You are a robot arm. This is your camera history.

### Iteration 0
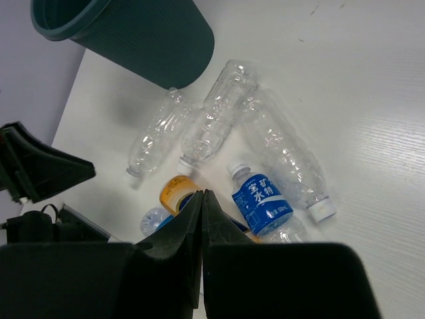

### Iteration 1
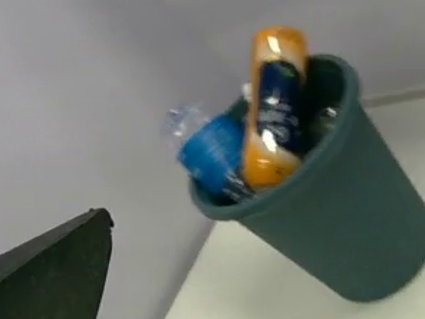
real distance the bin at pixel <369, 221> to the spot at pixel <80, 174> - 0.50 meters
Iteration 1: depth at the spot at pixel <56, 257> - 0.12 meters
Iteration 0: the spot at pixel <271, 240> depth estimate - 0.36 meters
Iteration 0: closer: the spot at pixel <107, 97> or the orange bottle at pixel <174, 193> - the orange bottle at pixel <174, 193>
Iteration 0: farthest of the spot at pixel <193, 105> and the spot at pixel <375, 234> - the spot at pixel <193, 105>
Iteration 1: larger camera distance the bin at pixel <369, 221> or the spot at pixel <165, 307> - the spot at pixel <165, 307>
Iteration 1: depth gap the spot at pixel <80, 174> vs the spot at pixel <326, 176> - 0.39 meters
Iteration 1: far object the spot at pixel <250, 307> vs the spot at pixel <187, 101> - the spot at pixel <187, 101>
